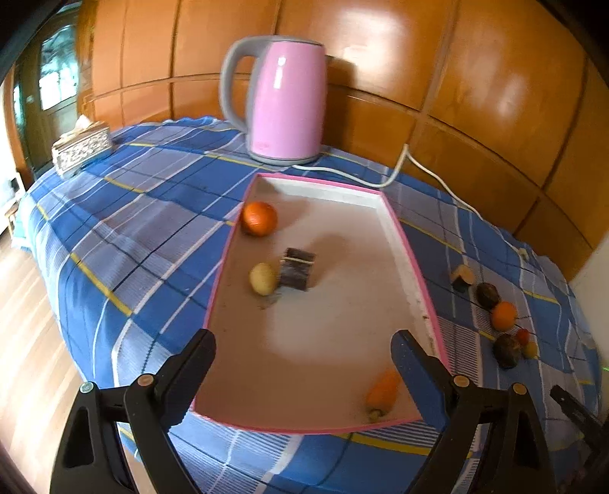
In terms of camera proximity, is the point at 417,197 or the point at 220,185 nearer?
the point at 220,185

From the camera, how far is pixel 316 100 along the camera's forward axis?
1.076ft

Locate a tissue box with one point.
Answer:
(82, 146)

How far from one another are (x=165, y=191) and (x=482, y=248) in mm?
575

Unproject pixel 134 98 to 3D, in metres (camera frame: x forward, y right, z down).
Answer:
(0.573, -0.679, -0.672)

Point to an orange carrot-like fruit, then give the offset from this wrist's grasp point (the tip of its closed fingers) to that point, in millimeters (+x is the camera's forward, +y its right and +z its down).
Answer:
(383, 391), offset (13, 58, 57)

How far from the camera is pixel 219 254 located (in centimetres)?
23.4

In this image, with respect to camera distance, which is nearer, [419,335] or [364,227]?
[419,335]

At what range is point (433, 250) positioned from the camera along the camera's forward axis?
1.026ft

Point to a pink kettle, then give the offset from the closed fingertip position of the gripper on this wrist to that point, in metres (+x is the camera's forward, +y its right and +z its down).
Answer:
[284,103], offset (0.185, -0.030, -0.299)

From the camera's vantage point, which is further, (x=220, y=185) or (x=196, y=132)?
(x=196, y=132)

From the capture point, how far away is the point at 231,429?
0.444ft

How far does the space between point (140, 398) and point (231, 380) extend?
0.350ft

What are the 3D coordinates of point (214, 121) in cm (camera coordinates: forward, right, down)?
(56.5, -26.3, -42.6)

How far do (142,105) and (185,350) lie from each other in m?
1.008

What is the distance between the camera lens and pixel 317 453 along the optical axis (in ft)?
0.422

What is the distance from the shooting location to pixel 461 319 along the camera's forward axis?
0.232 meters

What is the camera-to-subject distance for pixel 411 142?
1.462 feet

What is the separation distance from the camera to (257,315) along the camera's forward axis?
0.634 feet

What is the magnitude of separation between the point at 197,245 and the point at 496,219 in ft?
2.210

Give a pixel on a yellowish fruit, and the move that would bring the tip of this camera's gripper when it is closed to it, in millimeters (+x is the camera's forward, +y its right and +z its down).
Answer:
(263, 278), offset (65, -33, -23)
